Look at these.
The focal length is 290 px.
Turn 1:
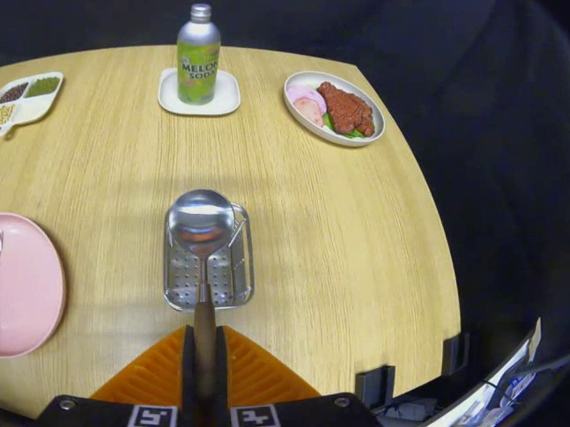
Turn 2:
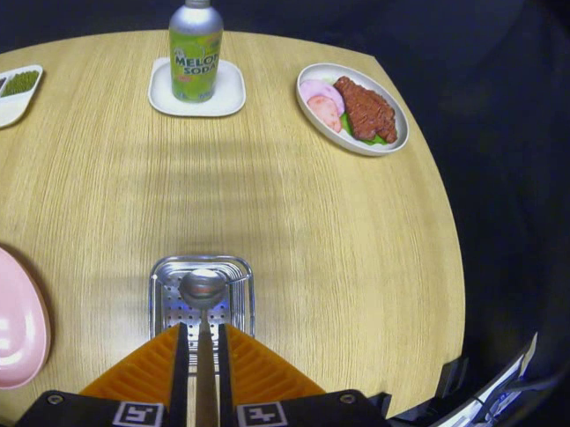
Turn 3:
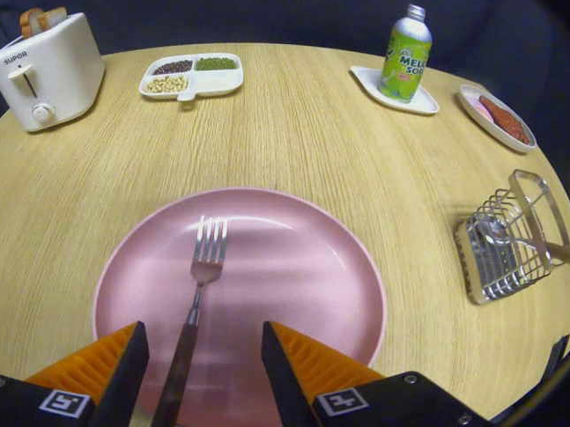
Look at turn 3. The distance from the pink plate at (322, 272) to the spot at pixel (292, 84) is 0.35 metres.
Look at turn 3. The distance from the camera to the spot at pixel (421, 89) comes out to 0.45 metres.
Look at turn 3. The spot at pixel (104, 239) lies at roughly 0.22 metres from the camera.
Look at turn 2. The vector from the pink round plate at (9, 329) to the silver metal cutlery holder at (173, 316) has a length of 0.20 metres.
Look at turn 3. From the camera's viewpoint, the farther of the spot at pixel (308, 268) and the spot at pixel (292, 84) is the spot at pixel (292, 84).
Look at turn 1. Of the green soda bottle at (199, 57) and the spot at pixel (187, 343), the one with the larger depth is the green soda bottle at (199, 57).
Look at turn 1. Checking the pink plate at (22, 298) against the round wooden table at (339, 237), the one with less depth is the pink plate.
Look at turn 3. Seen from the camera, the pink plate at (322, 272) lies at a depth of 0.23 metres.
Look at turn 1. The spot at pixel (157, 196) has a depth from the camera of 0.34 metres.
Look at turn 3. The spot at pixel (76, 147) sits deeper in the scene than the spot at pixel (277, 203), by 0.05 metres.
